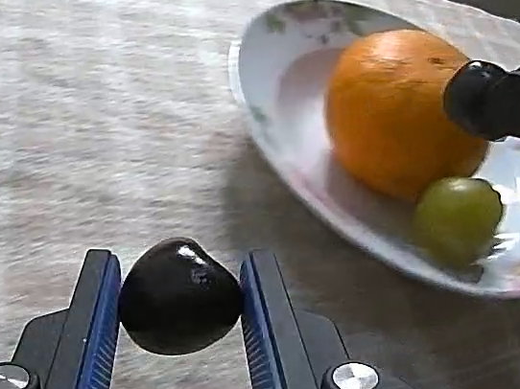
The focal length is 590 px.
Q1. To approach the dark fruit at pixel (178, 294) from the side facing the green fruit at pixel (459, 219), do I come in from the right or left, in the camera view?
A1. Right.

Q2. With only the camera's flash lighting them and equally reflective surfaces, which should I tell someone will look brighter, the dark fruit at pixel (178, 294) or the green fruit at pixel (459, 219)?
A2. The dark fruit.

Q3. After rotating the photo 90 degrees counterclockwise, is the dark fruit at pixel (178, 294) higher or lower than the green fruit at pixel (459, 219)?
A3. Lower.

